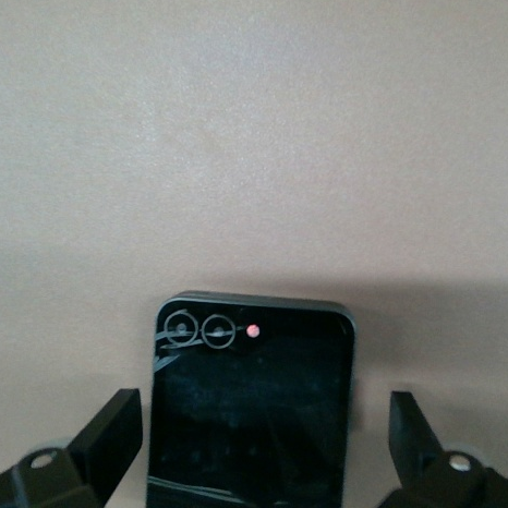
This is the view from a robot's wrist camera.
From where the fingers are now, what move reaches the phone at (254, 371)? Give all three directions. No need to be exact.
0 cm left, 2 cm up and 2 cm back
